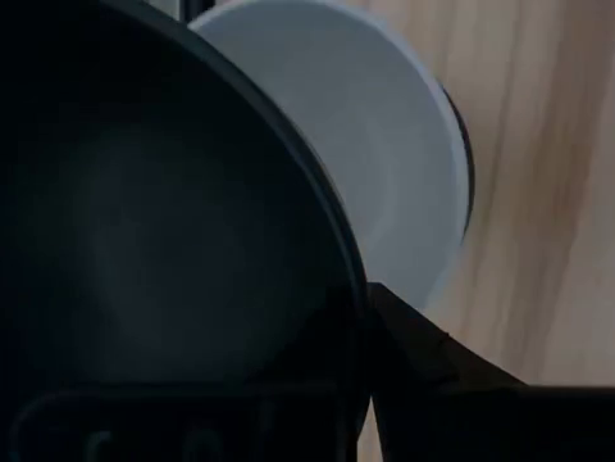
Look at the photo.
Operator: Would point (35,112) be more than 0.2 m from the camera in this shot? (yes/no)
Robot: no
Operator: distance from camera to point (591,280)? In meters, please. Roughly is fine.
Robot: approx. 0.24 m
Operator: How much deeper does point (45,238) sit in the image than point (231,143)? In meters, please. Roughly is fine.
Robot: approx. 0.03 m
Operator: Point (478,372) vs point (147,295), which is nearer the lens?
Robot: point (478,372)
Operator: camera to point (609,195) distance pls
In meters, please. Roughly is fine.
Robot: approx. 0.22 m
